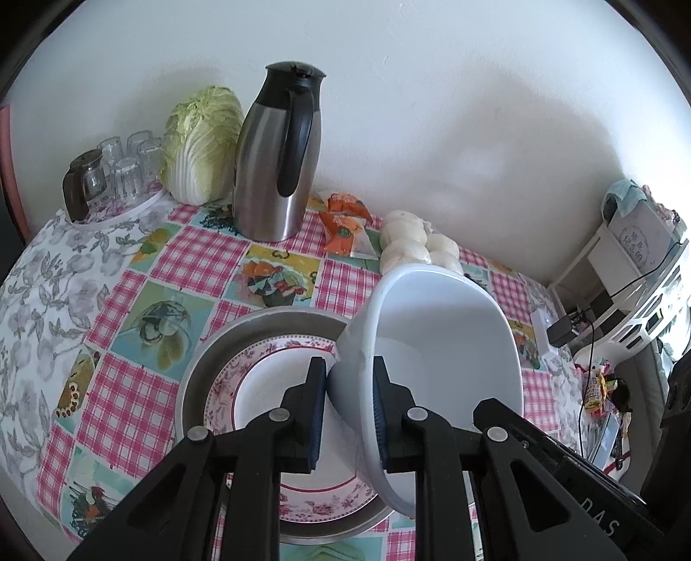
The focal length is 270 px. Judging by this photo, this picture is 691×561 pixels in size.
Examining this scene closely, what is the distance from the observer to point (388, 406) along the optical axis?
0.082 m

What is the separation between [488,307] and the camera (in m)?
0.132

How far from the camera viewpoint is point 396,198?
0.546 meters

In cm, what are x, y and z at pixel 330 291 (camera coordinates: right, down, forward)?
(-2.0, -0.8, 38.2)

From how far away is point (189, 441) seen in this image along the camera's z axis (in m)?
0.061

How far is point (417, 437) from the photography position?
0.070 m

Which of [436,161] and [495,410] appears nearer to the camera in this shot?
[495,410]

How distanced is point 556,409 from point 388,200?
57.6 cm

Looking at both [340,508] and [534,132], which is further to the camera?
[534,132]

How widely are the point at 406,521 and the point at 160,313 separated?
0.390 m

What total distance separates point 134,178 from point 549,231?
0.954 metres

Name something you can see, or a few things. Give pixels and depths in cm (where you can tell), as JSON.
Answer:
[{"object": "cabbage", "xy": [203, 143], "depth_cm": 30.0}, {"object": "floral plate", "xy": [259, 371]}, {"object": "steel thermos", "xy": [277, 173]}, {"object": "metal pan", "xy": [194, 380], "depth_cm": 19.9}]

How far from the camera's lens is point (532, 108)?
13.05 inches

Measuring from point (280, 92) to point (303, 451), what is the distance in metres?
0.350

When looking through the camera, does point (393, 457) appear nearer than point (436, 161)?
Yes

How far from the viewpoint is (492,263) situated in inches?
22.76

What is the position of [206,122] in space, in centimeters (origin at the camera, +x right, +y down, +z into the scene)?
(-19.5, -24.7, 27.8)

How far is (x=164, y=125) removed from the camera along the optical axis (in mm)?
396
